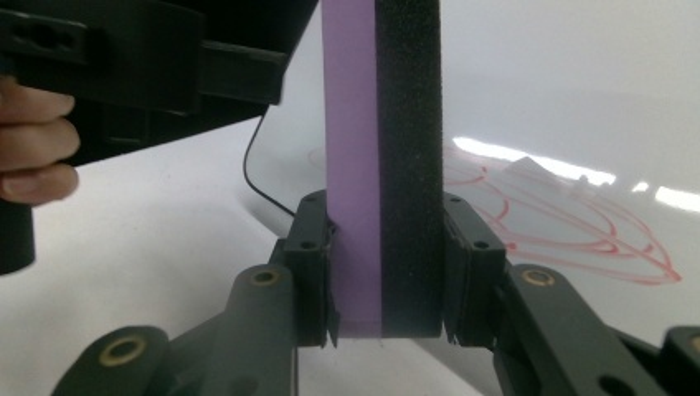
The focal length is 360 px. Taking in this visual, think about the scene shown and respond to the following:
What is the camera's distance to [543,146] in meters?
0.172

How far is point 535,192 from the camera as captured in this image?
0.169 meters

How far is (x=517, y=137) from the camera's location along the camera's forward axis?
0.181 meters

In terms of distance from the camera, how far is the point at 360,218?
0.251ft

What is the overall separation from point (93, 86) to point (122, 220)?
0.284 m

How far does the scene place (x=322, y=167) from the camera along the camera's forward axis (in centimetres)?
25.6

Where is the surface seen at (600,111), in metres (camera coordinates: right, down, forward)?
(0.114, -0.040, 0.162)

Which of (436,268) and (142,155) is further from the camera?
(142,155)

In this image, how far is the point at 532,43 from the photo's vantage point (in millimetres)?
189

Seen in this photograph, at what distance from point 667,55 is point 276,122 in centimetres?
24.8

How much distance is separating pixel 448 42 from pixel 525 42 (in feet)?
0.154

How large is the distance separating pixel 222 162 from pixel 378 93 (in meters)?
0.364

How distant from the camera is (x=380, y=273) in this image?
77mm

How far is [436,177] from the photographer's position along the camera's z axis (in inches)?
3.01

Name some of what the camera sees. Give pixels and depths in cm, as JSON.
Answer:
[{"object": "eraser", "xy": [380, 149], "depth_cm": 7.6}]

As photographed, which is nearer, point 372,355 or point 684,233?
point 684,233

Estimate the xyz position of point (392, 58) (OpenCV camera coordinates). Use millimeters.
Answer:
(9, -29, 74)

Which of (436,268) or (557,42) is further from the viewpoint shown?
(557,42)
